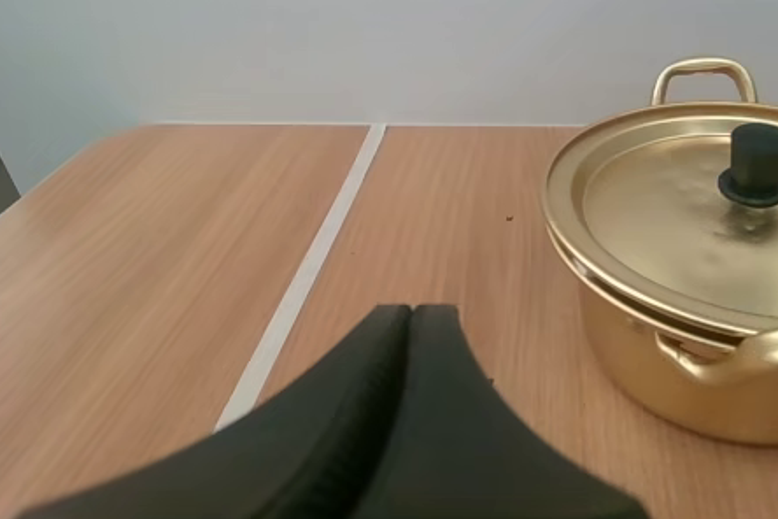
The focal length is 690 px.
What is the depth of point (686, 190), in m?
0.280
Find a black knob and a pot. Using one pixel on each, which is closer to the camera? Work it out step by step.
Black knob: at (752, 183), depth ~ 26.6 cm
Pot: at (777, 265), depth ~ 24.0 cm
Depths: 24.0 < 26.6
Closer to the camera: pot
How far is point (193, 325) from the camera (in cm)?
33.1
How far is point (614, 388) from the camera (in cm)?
28.7
